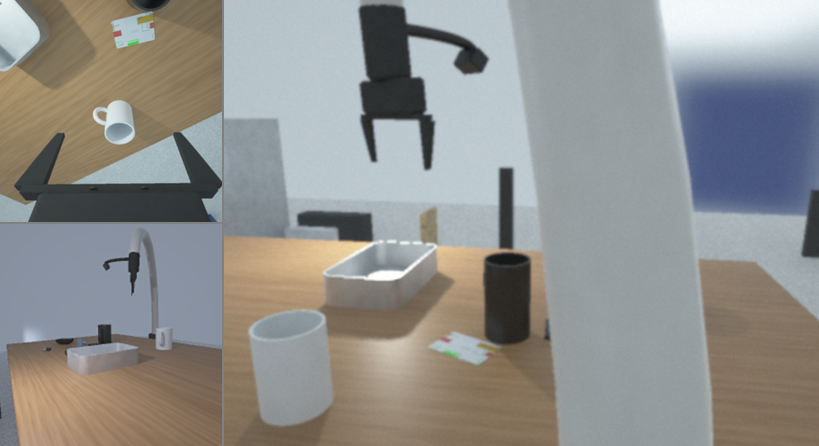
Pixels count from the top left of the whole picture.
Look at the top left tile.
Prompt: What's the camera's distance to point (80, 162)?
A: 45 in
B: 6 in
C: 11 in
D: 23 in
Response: D

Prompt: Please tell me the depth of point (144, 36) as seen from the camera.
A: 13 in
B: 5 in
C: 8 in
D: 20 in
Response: A

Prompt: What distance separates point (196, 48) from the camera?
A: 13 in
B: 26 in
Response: A

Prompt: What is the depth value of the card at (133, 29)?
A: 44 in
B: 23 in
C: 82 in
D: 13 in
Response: D

